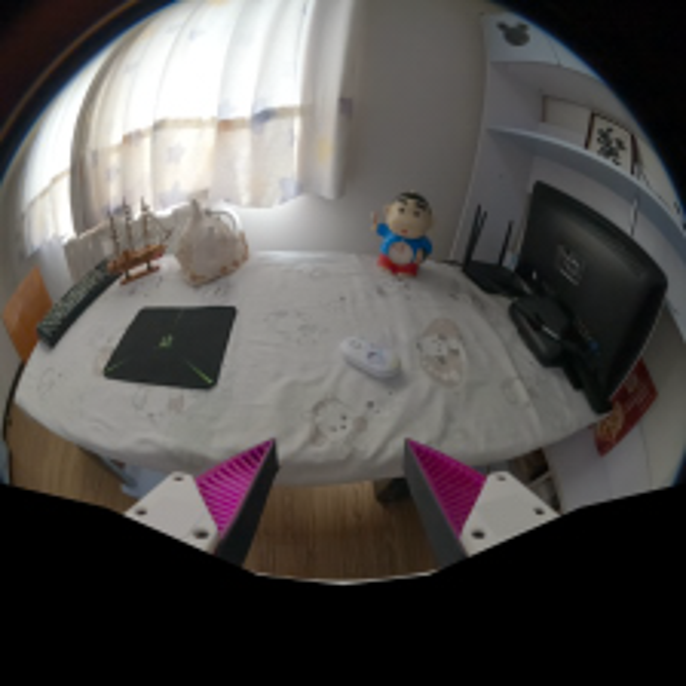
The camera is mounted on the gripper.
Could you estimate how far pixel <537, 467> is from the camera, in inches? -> around 20.6 inches
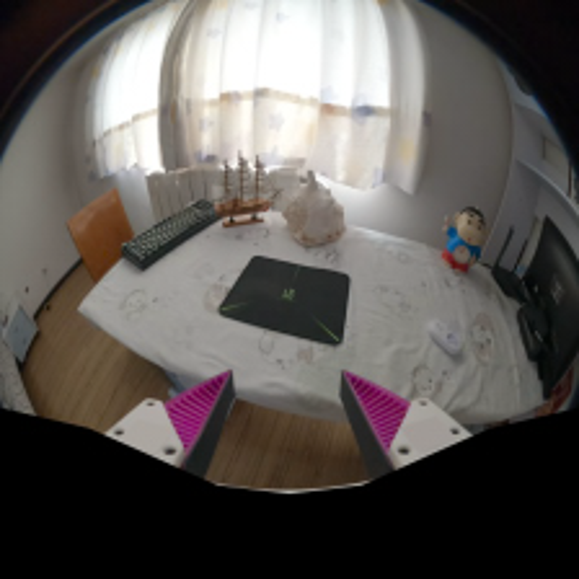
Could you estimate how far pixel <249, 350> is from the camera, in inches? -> around 15.1 inches
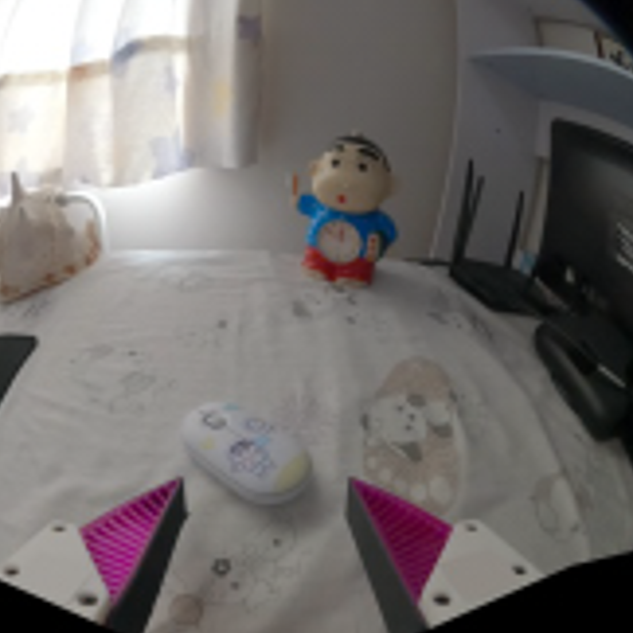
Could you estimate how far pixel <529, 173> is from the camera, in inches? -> around 29.2 inches
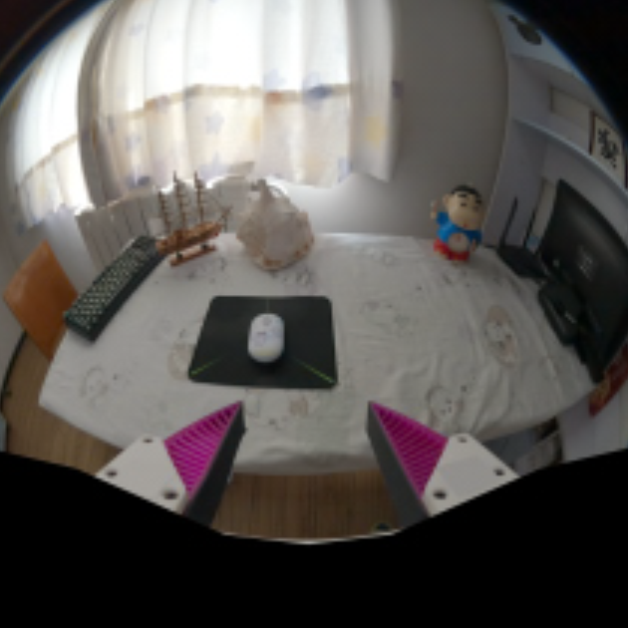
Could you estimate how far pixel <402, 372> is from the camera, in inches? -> around 16.9 inches
